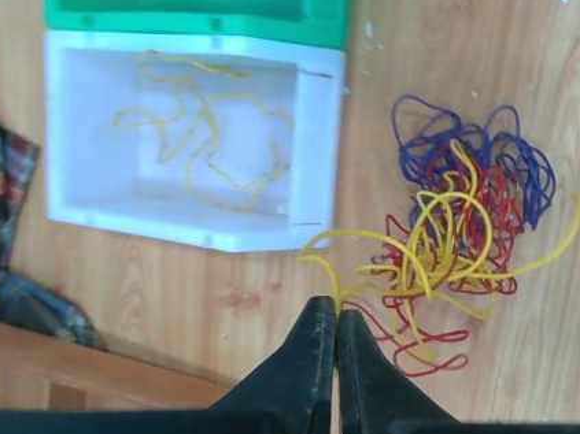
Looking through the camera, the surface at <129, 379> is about 0.439 m away.
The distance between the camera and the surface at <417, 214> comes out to 0.368 m.
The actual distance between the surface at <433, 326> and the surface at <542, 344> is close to 0.068 m.
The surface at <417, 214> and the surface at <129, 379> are 0.242 m apart.
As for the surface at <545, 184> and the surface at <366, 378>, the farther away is the surface at <545, 184>.
